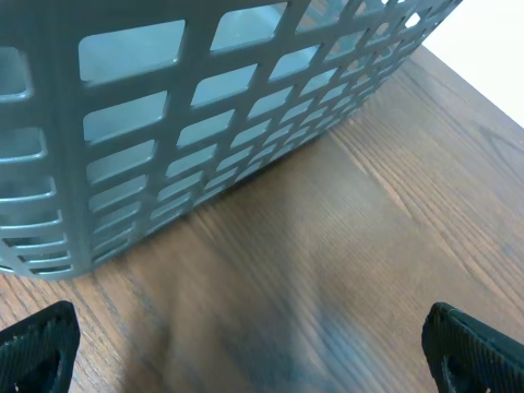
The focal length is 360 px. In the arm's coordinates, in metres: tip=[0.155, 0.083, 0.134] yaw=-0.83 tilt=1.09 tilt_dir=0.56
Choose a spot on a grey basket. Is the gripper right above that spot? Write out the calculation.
Grey basket: pixel (93, 109)
Where the gripper would land: (167, 383)
Offset right in the picture ≈ -0.048 m
Offset up in the picture ≈ 0.038 m
Picture right, in the arm's axes = (cos(yaw), sin(yaw)) = (cos(-0.83), sin(-0.83)) = (0.675, -0.738)
Picture up, in the arm's axes = (-sin(yaw), cos(yaw)) = (0.738, 0.675)
Move = offset right * picture right + offset up * picture up = -0.048 * (0.675, -0.738) + 0.038 * (0.738, 0.675) = (-0.004, 0.061) m
Goal = tip + move = (0.155, 0.083) + (-0.004, 0.061) = (0.151, 0.144) m
Distance to move = sqrt((-0.004)^2 + 0.061^2) = 0.061 m
Lined up (within 0.02 m)? 0.061 >= 0.02, so no
